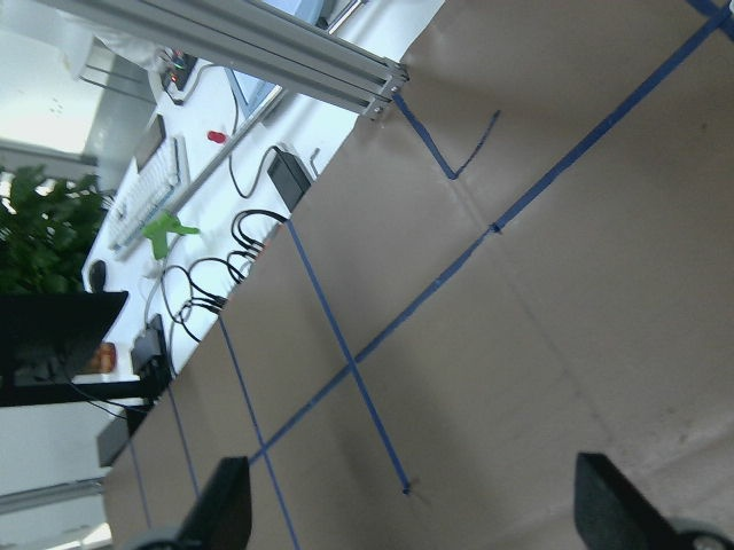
- What margin of depth does point <517, 197> have over point <666, 25>? No need to be exact.
- approx. 9 centimeters
- For my depth test, please say which of point <461, 407> and point <306, 268> is the farther object.
- point <306, 268>
- how far apart point <508, 362> and point <306, 268>
No need to be exact.
- approx. 33 centimeters
- Which is at less depth: point <275, 431> or point <715, 105>?
- point <715, 105>
